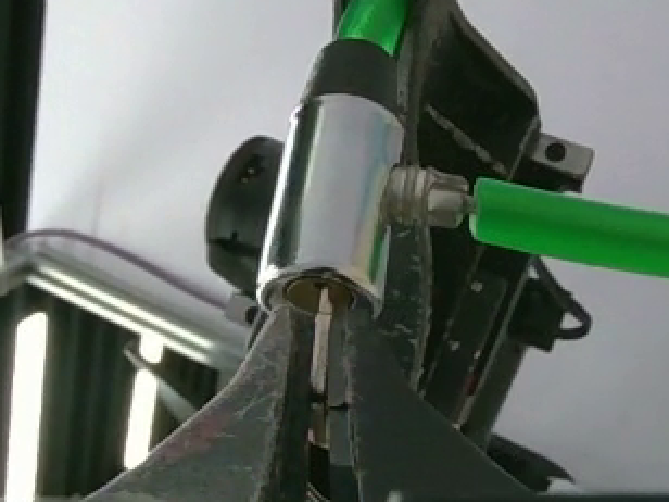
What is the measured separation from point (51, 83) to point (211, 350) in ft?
1.041

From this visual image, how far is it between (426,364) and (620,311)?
566mm

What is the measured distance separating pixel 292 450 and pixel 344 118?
0.087 metres

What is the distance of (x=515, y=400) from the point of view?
85.8 cm

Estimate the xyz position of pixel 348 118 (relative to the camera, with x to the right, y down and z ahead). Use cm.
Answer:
(0.3, -2.4, 16.9)

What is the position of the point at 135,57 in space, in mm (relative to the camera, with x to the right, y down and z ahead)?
(-190, -186, 897)

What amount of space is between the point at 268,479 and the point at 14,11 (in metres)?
2.583

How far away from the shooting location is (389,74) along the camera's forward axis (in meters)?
0.182

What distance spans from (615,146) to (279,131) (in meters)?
0.303

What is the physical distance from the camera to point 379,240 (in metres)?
0.157

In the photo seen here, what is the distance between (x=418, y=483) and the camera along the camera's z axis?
0.262ft

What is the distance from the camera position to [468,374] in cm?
26.3

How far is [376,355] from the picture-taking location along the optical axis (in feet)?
0.381

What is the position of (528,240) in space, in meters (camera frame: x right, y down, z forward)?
(0.035, -0.002, 0.168)

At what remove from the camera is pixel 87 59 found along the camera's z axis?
922 millimetres

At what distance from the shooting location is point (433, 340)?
0.257 meters

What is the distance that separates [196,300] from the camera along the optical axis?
3.207ft

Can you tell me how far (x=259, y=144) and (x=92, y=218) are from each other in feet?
2.150
